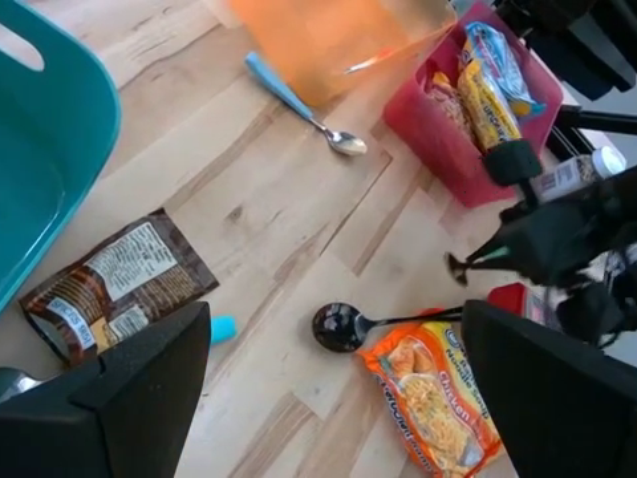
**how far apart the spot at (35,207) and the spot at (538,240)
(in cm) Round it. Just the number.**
37

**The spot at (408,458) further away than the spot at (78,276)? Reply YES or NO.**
YES

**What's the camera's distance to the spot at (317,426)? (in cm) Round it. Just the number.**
35

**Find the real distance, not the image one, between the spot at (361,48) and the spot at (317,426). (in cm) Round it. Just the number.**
44

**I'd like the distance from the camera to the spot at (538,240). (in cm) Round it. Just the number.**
33

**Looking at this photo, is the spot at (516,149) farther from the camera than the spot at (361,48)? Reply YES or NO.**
NO

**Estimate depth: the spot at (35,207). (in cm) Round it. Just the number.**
29

